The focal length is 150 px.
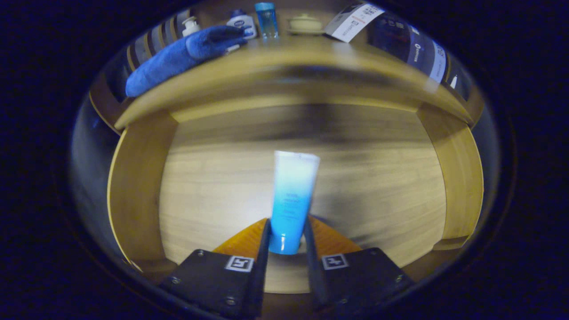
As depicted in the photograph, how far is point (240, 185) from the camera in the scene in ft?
0.55

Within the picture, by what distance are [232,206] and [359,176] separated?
156mm

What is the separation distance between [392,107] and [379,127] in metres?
0.07

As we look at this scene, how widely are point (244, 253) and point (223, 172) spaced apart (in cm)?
12.4

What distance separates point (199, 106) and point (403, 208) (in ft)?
1.15

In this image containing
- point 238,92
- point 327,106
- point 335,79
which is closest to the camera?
point 335,79

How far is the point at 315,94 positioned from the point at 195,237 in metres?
0.28

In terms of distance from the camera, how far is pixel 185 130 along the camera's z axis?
0.21 m

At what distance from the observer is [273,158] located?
17.8cm

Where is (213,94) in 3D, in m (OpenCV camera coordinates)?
(-0.108, -0.121, 0.167)

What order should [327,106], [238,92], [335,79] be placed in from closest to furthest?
[335,79]
[238,92]
[327,106]

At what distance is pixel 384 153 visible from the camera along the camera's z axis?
17.0 cm

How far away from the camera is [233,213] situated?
0.501 ft

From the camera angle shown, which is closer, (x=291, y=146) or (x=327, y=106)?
(x=291, y=146)

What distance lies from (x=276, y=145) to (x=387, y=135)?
17.1cm

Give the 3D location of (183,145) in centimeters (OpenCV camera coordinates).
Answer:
(-17.8, -4.1, 19.9)

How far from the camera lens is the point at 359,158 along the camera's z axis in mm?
170

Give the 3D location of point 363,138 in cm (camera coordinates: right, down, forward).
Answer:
(10.6, -4.4, 18.2)

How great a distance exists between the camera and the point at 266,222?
13.2 centimetres

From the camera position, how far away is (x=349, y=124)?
0.19 meters

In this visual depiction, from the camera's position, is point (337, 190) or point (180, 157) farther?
point (180, 157)

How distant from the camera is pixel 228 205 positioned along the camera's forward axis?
6.17 inches
